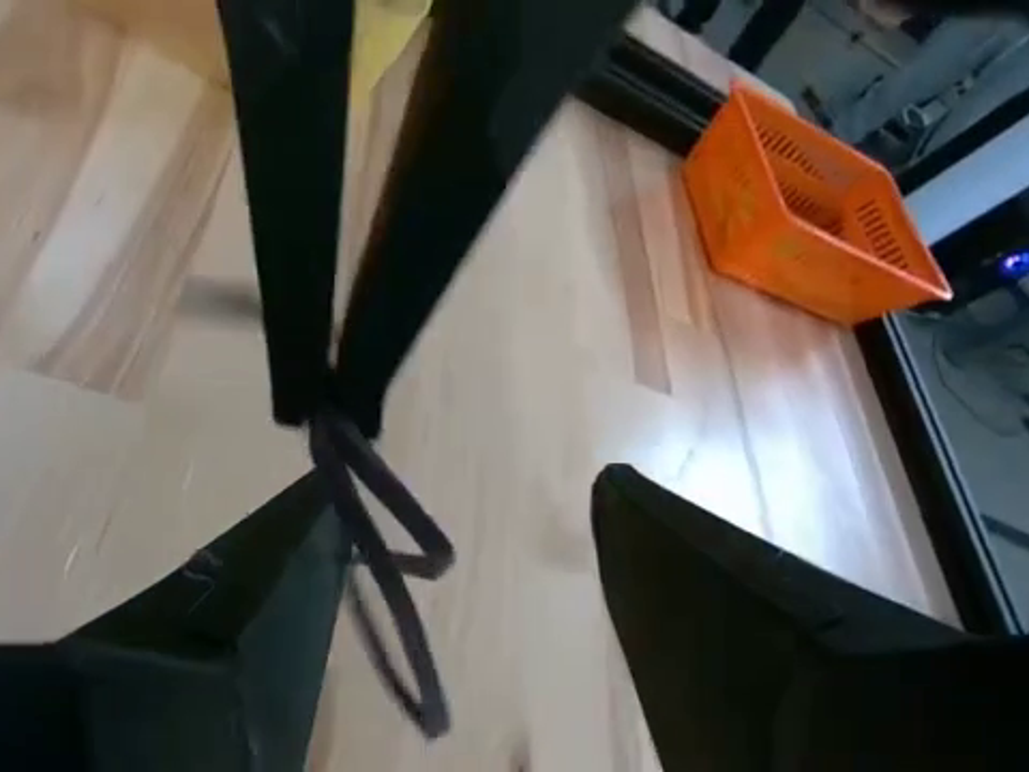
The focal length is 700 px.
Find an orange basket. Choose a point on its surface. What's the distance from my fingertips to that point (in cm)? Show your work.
Where the fingertips would meet: pixel (484, 498), depth ~ 10.9 cm
Orange basket: pixel (809, 234), depth ~ 36.5 cm
Forward = object depth - fingertip depth = 36.5 - 10.9 = 25.6 cm
Right of the fingertips ~ 19.6 cm
Down from the fingertips ~ -9.4 cm
Total distance = sqrt(forward**2 + right**2 + down**2) = sqrt(25.6**2 + 19.6**2 + (-9.4)**2) = 33.6 cm
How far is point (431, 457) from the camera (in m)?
0.242
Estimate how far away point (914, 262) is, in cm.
42.6
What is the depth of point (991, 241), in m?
2.479
